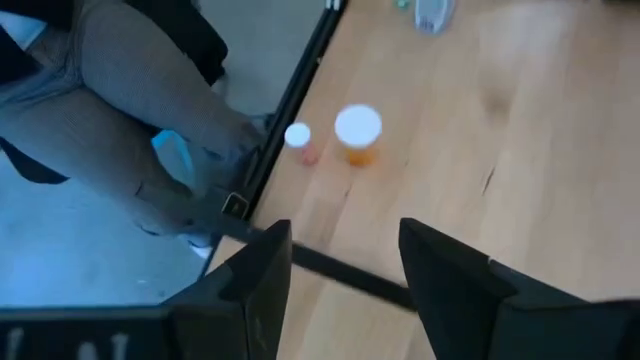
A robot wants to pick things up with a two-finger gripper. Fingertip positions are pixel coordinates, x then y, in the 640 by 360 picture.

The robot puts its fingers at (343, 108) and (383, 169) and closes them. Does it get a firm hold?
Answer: Yes

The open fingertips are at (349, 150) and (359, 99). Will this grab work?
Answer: No

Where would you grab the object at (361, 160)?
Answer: [[330, 143], [390, 135]]

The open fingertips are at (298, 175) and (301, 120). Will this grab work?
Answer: Yes

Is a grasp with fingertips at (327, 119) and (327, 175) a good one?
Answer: No

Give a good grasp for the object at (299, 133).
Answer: [[285, 157], [322, 137]]

